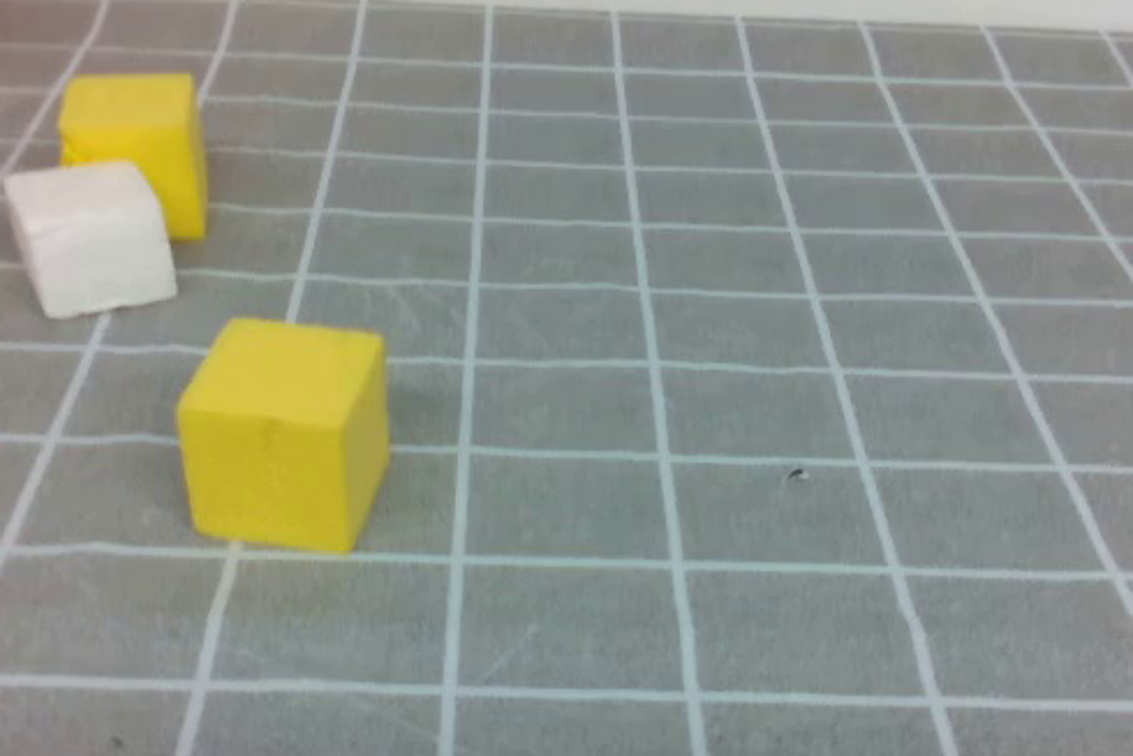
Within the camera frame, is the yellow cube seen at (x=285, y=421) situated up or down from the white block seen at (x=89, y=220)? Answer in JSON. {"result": "down"}
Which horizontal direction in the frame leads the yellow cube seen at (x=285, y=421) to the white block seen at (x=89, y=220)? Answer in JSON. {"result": "left"}
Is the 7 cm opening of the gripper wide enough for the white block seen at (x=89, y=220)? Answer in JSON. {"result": true}
